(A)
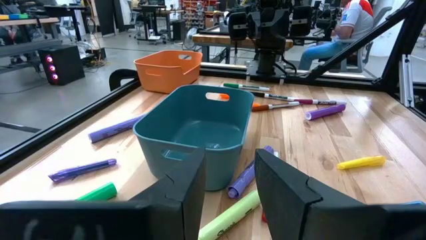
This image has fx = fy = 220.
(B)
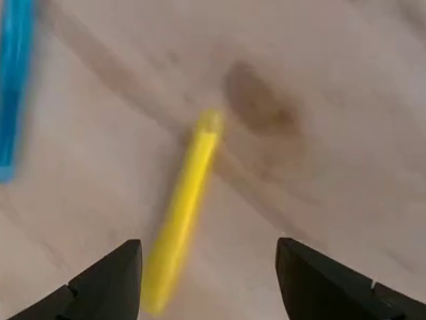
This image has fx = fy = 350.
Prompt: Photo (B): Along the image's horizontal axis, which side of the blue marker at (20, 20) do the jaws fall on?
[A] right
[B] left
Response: [A]

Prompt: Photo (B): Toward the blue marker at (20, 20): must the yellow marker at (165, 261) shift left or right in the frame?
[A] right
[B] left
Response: [B]

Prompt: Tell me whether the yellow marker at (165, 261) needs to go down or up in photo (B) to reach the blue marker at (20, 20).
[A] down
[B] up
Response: [B]

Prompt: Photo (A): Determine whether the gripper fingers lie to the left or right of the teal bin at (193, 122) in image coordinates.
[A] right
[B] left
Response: [A]

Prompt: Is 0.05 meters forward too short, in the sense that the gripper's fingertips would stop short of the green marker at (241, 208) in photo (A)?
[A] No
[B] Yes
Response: [B]

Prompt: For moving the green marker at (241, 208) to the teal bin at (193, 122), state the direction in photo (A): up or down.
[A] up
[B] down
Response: [A]

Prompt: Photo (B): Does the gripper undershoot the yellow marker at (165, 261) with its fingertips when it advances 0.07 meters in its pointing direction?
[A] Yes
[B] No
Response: [B]

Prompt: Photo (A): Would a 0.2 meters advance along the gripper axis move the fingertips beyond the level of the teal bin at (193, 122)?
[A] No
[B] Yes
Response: [A]

